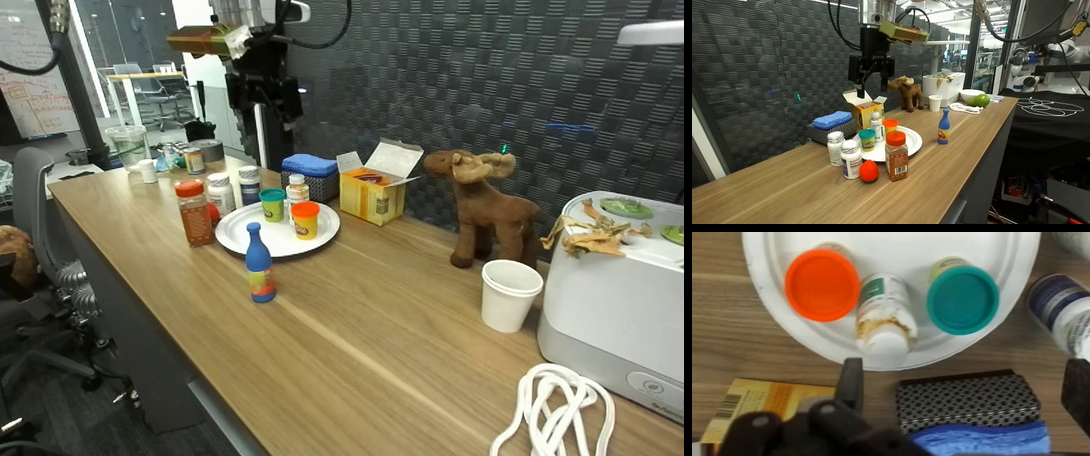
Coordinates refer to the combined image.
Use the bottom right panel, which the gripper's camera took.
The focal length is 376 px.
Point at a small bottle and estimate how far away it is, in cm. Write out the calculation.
Location: (886, 309)
Edge pixels: (856, 316), (915, 321)
Size in the image = √((915 - 856)² + (321 - 316)²) = 59 px
Physical size ≈ 3.9 cm
Depth = focal length × physical size / size in the image = 376 × 3.9 / 59 = 24.9 cm
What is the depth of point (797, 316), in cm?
30.1
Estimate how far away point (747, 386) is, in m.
0.334
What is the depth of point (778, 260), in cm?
29.1
